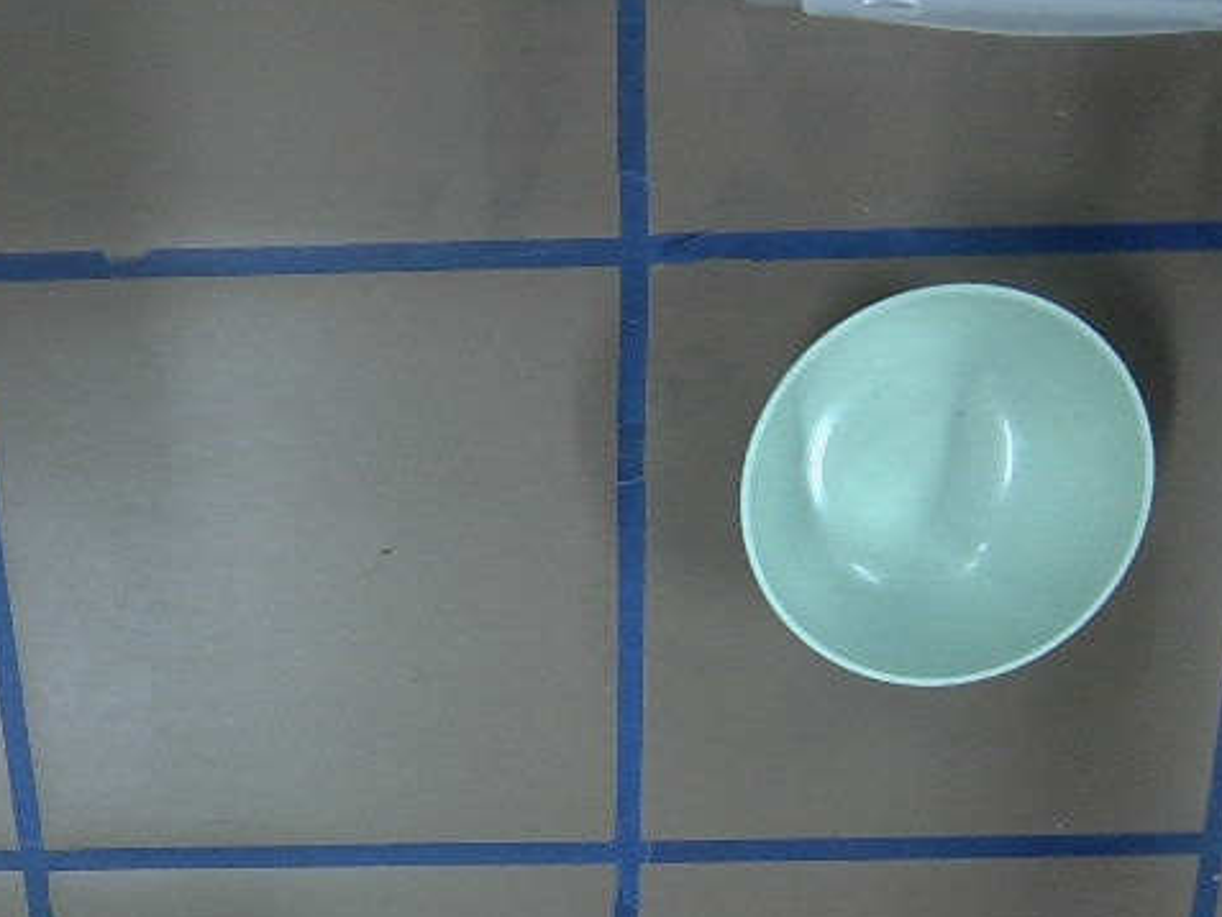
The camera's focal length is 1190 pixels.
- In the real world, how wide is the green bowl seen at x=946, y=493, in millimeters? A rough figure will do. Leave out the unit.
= 132
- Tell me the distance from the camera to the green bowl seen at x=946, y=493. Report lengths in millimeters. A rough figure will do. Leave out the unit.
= 445
